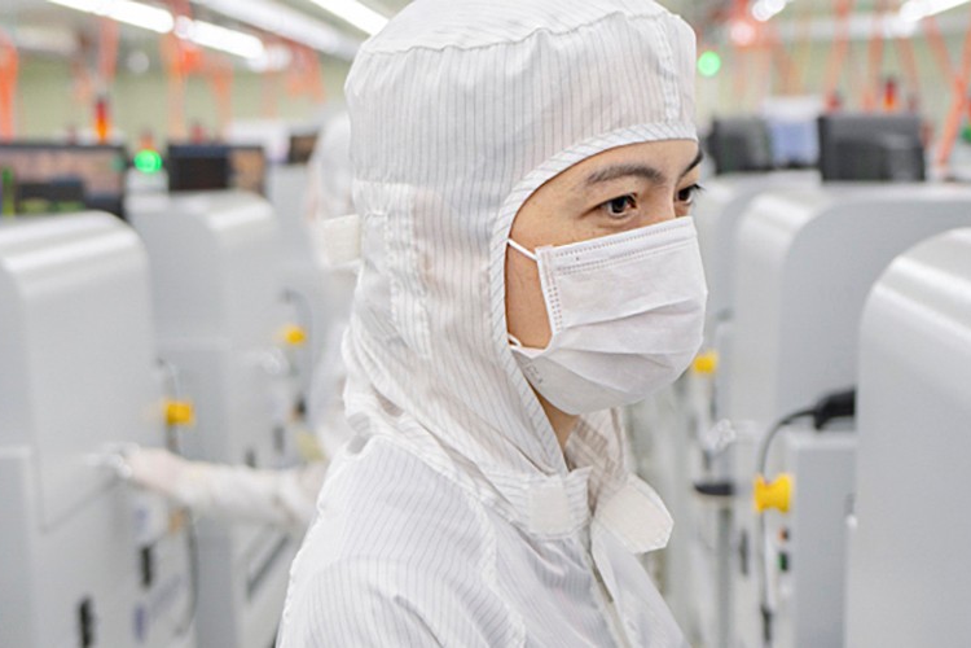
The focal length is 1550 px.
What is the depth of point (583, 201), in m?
0.913
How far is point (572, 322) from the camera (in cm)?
92.4
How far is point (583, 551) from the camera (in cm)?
97.7
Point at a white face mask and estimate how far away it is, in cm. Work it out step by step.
Position in the image: (616, 316)
Endpoints: (545, 398), (693, 220)
Span in pixels = √((693 - 545)² + (398 - 220)²) = 231 px
Physical span ≈ 14.0 cm
Depth = focal length · physical span / span in pixels = 1550 · 14.0 / 231 = 93.9 cm
